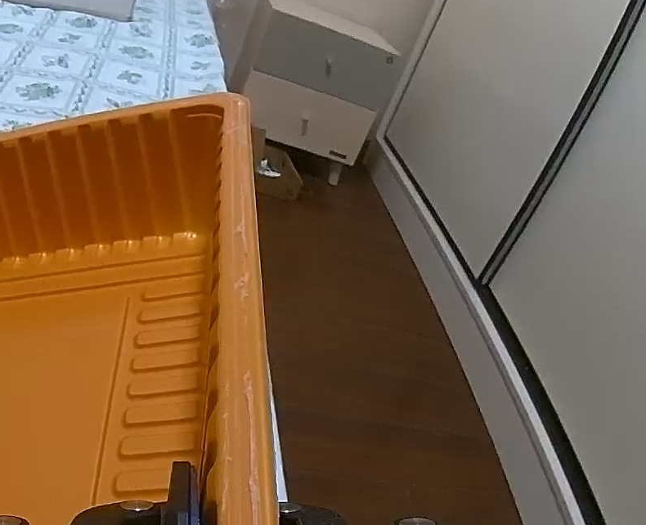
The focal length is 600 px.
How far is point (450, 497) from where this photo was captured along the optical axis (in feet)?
3.571

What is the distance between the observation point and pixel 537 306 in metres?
1.310

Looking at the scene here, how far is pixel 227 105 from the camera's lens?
0.266 meters

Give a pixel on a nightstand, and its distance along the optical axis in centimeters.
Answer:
(316,87), 175.4 centimeters

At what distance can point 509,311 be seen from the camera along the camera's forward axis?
54.64 inches

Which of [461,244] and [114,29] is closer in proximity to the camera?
[114,29]

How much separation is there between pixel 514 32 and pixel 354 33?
1.566 feet

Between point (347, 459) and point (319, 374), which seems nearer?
point (347, 459)

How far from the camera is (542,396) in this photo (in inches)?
47.95

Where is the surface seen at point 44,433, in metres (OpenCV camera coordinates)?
(-0.102, 0.062, 0.204)

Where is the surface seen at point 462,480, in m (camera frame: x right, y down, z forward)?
(0.287, 0.417, 1.138)

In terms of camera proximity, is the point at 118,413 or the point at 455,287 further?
the point at 455,287

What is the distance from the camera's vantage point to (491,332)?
4.497ft

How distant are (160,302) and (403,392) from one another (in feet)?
3.550

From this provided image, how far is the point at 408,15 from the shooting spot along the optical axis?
6.607ft

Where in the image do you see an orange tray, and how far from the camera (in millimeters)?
(75, 289), 275 millimeters

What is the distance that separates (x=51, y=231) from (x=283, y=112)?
1.544 metres

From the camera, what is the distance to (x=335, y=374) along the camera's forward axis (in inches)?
49.03

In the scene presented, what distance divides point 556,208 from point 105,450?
1285 millimetres
